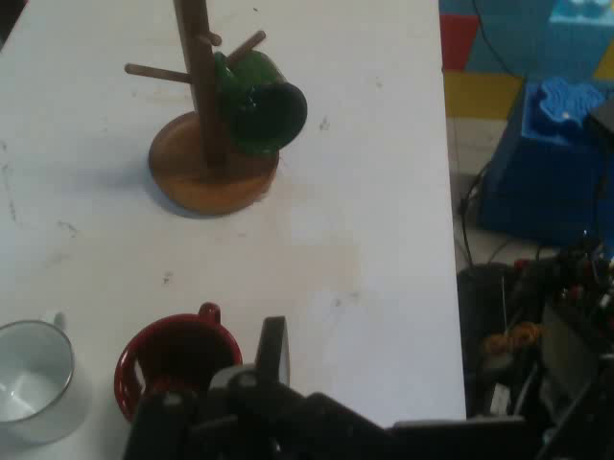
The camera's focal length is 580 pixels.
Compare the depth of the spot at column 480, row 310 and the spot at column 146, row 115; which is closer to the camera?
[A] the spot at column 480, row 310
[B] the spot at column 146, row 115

[B]

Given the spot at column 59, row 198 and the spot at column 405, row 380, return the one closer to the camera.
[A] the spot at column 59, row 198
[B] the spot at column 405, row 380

[B]

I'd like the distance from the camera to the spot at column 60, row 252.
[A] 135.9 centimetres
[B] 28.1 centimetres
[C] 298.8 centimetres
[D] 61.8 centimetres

[D]

